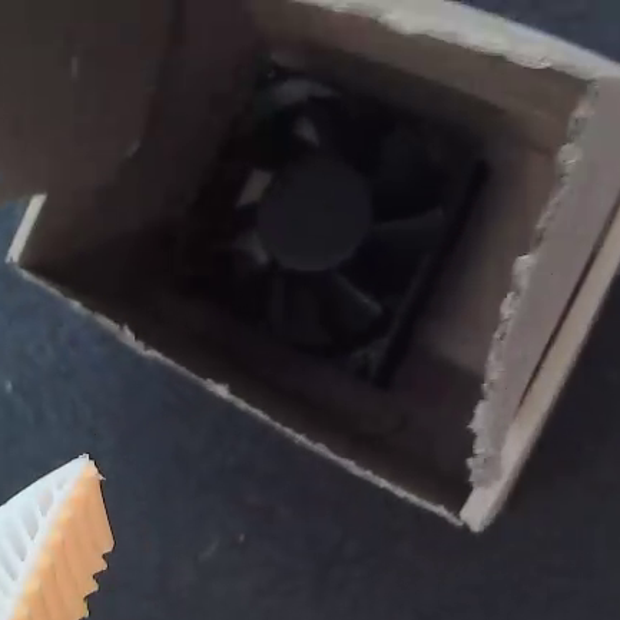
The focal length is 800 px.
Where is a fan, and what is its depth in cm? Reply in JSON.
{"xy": [327, 236], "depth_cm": 27.0}
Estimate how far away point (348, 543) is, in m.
0.292
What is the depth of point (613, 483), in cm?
27.3
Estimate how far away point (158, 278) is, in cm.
31.3
